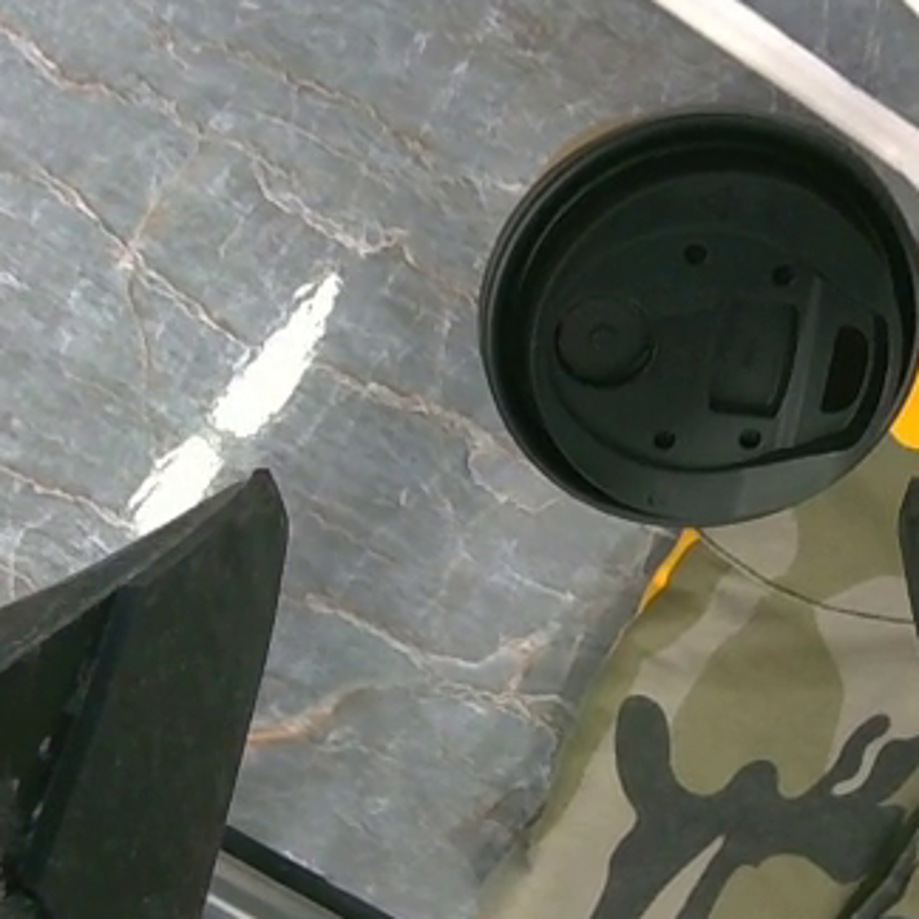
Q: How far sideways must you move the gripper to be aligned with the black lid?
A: right 0.021 m
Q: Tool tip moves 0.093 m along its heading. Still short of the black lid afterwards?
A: no
